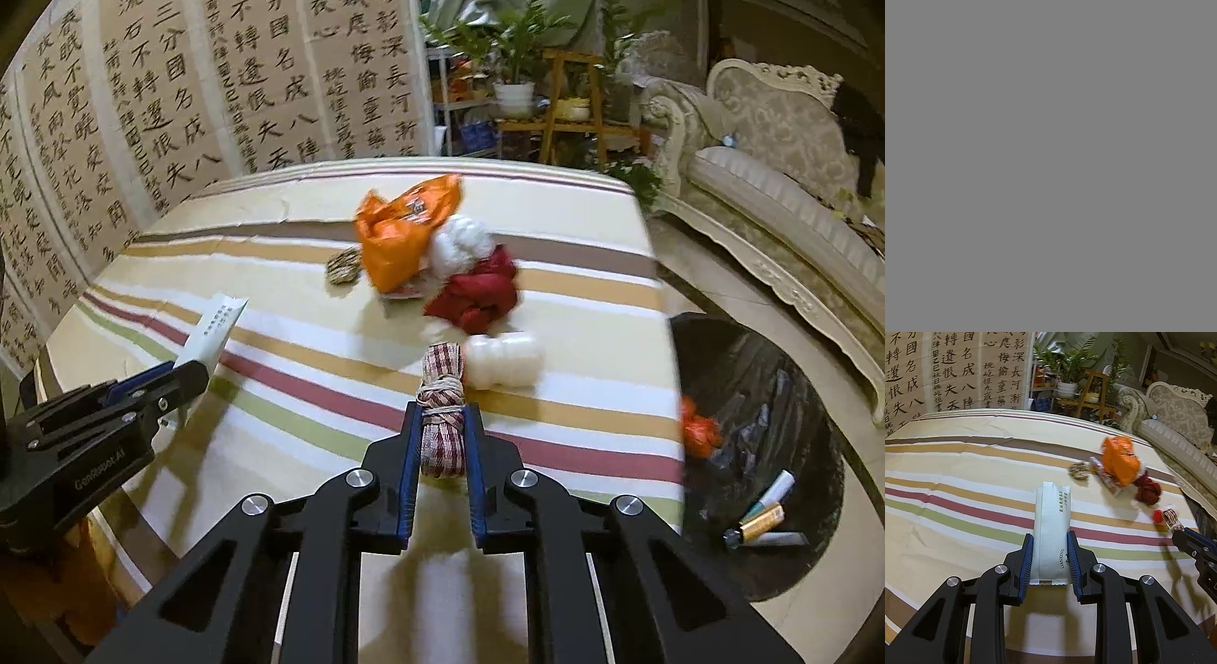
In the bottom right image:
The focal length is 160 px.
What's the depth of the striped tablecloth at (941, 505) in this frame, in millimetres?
~158 mm
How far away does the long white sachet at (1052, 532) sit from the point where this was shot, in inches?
~4.7 in
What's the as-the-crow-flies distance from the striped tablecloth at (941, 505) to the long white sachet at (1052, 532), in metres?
~0.134 m
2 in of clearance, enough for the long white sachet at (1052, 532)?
yes
